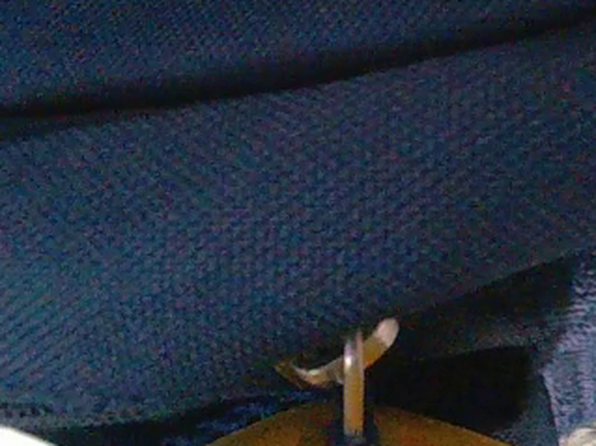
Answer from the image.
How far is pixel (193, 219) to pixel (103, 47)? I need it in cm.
2.9

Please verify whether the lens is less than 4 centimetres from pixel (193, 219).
no

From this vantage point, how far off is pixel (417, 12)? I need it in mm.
87

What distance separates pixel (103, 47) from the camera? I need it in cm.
9.5

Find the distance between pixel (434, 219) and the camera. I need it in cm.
7.7

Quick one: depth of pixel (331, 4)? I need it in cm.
8.8

